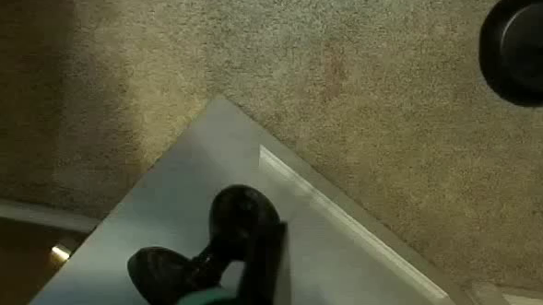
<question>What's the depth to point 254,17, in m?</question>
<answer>1.259 m</answer>
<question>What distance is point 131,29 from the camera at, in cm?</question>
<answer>126.4 cm</answer>
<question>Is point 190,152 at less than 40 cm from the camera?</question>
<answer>No</answer>
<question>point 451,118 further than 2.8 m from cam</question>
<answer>No</answer>
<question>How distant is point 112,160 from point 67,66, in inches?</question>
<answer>7.4 in</answer>
